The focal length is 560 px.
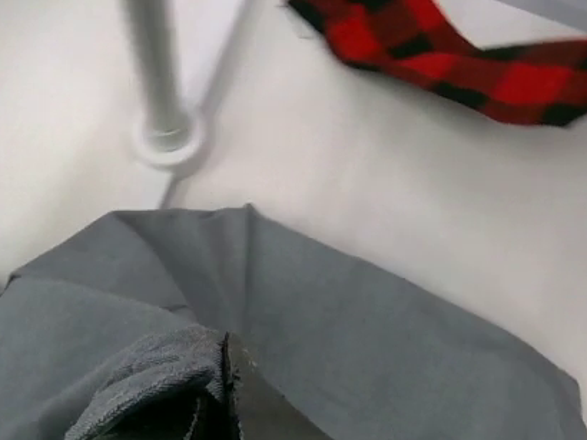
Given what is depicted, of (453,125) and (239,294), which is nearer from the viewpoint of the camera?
(239,294)

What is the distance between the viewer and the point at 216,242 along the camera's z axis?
1.237ft

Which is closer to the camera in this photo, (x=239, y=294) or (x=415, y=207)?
(x=239, y=294)

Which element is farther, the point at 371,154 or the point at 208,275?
the point at 371,154

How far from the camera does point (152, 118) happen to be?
1.218 feet

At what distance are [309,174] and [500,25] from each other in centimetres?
21.6

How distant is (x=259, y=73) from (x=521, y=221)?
230 millimetres

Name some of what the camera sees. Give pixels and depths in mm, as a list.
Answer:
- shirt [377, 333]: 378 mm

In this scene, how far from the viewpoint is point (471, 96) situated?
40.3 cm

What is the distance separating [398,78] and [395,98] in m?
0.03

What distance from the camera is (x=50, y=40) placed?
44.9 cm

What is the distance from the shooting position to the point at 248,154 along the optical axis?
1.423ft

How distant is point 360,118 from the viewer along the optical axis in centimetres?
45.4

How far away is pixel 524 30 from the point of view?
19.80 inches

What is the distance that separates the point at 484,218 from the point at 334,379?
0.17 m

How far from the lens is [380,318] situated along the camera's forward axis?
0.38 m

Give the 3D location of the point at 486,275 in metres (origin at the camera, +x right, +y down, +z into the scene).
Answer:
(0.139, 0.041, 0.421)

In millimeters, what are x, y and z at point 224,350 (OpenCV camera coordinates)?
(-16, 30, 125)
